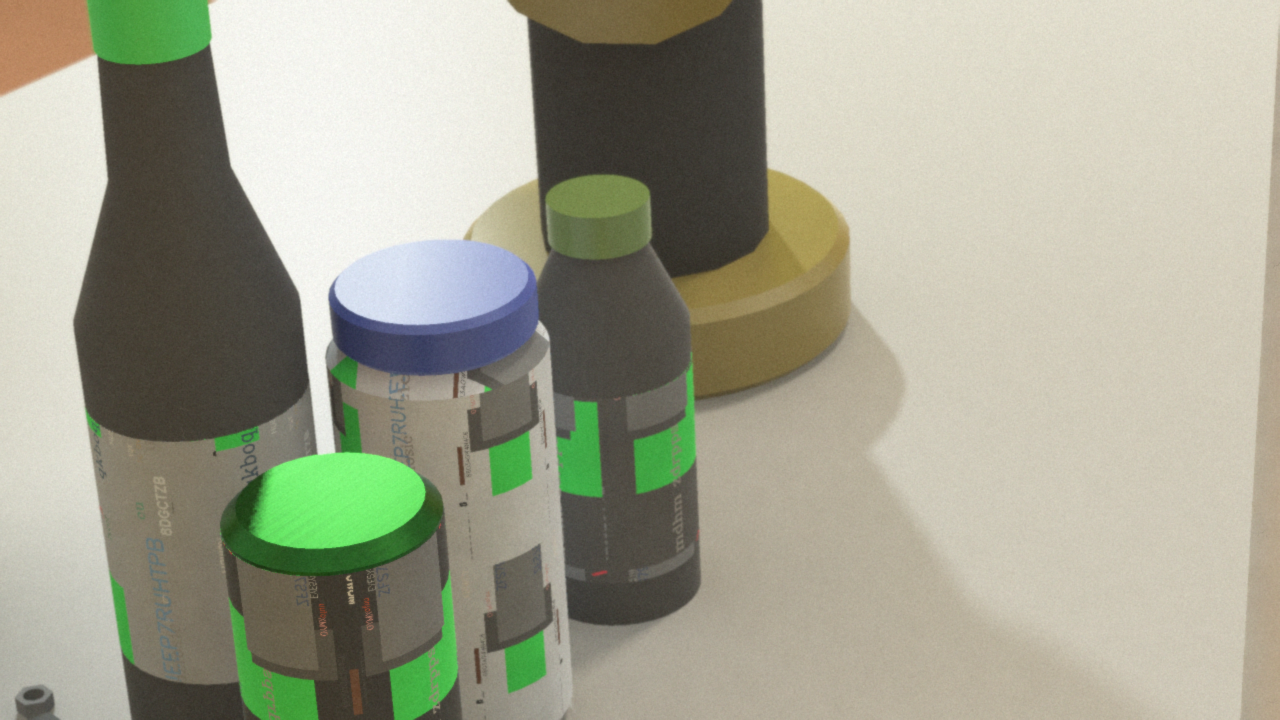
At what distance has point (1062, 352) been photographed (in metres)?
1.052

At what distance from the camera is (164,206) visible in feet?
2.519

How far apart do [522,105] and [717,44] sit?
0.275 metres

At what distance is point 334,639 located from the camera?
0.702 meters

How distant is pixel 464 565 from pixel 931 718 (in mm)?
145

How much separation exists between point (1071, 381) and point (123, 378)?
1.242 ft

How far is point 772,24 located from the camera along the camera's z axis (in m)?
1.341

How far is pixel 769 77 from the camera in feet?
4.222

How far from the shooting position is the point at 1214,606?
0.904m

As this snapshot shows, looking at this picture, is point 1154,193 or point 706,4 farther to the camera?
point 1154,193

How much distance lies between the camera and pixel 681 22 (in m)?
0.975

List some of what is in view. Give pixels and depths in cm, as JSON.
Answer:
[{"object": "bottle", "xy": [619, 406], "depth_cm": 87.5}, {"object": "nut", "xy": [34, 701], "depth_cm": 87.8}]

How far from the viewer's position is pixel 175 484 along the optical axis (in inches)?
31.09

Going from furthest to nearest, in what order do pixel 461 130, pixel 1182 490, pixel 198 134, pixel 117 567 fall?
1. pixel 461 130
2. pixel 1182 490
3. pixel 117 567
4. pixel 198 134

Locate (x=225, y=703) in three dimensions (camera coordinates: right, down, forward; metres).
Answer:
(-0.113, 0.093, 0.821)

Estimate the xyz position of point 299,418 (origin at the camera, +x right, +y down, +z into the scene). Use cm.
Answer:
(-9.0, 1.6, 80.3)

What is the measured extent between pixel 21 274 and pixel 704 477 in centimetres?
31.0

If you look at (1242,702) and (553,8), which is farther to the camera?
(553,8)
